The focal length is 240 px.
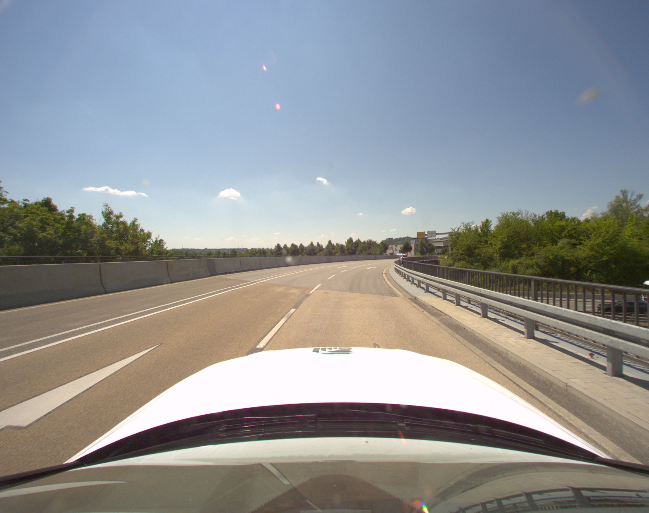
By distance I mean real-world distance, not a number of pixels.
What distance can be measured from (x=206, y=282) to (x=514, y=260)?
180ft

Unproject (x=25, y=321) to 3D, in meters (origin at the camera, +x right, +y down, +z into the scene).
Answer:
(-6.95, 1.49, 5.56)

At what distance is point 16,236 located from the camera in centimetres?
1230

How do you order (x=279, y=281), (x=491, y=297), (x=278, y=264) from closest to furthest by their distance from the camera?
1. (x=491, y=297)
2. (x=279, y=281)
3. (x=278, y=264)

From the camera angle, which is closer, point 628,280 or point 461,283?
point 461,283

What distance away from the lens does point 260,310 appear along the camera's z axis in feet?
22.6

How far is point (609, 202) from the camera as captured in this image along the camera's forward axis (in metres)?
48.5

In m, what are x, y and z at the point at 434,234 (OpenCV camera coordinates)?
(31.84, -6.30, 73.57)

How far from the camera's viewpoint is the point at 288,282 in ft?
46.0

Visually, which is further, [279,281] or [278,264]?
[278,264]

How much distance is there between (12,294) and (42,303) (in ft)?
2.24

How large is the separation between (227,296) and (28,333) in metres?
4.71

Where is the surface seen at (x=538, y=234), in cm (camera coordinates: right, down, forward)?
(4302, -418, 4994)

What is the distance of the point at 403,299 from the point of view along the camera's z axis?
27.8 ft

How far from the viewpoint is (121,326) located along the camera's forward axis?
16.8ft

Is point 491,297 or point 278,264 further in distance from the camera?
point 278,264

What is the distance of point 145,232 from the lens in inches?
687

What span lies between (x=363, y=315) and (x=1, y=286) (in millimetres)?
10186

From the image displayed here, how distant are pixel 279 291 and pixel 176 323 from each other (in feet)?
16.6

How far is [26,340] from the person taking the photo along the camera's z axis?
4388 mm

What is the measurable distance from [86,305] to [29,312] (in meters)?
1.14

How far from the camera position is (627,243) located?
37.0 m

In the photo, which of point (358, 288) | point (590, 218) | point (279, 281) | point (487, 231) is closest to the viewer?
point (358, 288)
